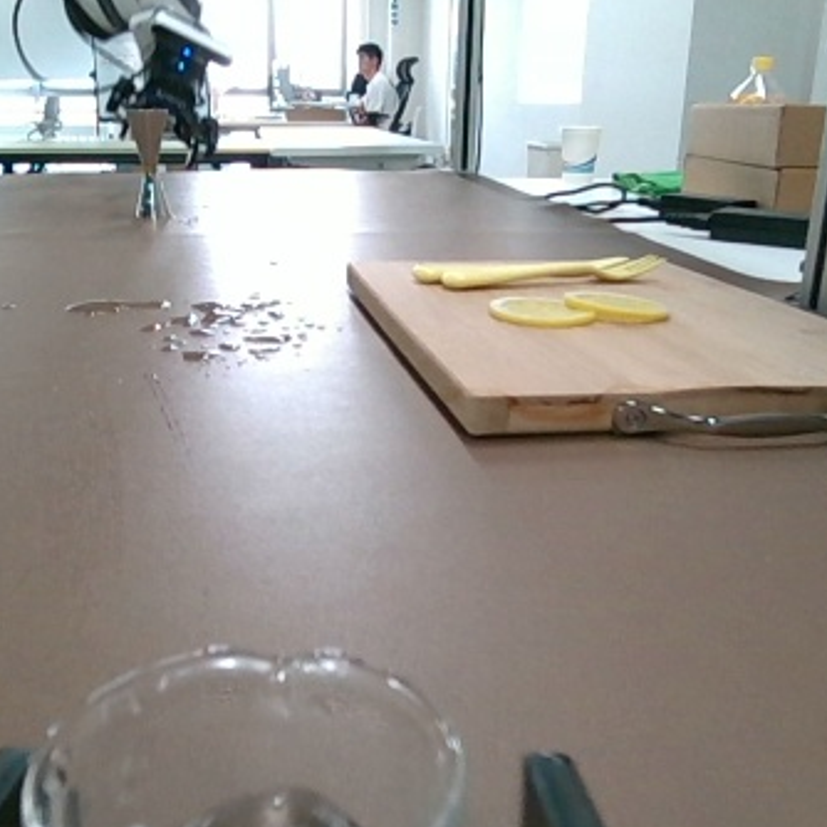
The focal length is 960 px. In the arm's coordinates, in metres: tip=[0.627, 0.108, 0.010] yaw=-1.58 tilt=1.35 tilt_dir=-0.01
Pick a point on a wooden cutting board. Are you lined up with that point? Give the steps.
Wooden cutting board: pixel (731, 350)
Where the gripper would land if it went straight down: (292, 783)
Offset right in the picture ≈ 0.192 m
Offset up in the picture ≈ 0.306 m
Picture right, in the arm's axes = (cos(yaw), sin(yaw)) = (cos(-1.58), sin(-1.58)) = (-0.009, -1.000)
Picture up, in the arm's axes = (-sin(yaw), cos(yaw)) = (1.000, -0.009)
Move = offset right × picture right + offset up × picture up = 0.192 × (-0.009, -1.000) + 0.306 × (1.000, -0.009) = (0.304, -0.195) m
Target = tip + move = (0.627, 0.108) + (0.304, -0.195) = (0.931, -0.087) m
Distance to move = √(0.304² + (-0.195)²) = 0.361 m
Lined up (within 0.02 m)? 0.361 ≥ 0.02, so no
